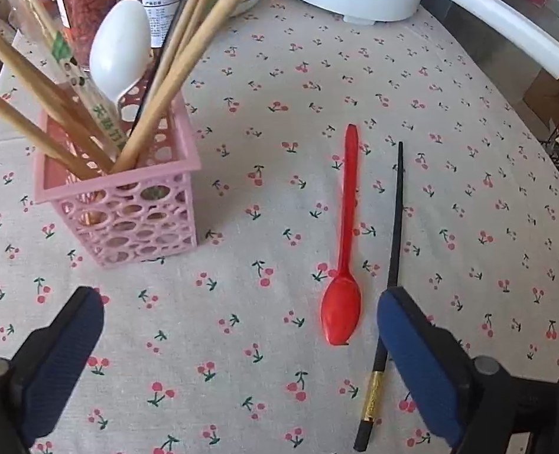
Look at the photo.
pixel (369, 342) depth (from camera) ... 0.22 metres
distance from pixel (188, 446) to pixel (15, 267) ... 0.17 metres
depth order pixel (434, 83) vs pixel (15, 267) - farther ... pixel (434, 83)
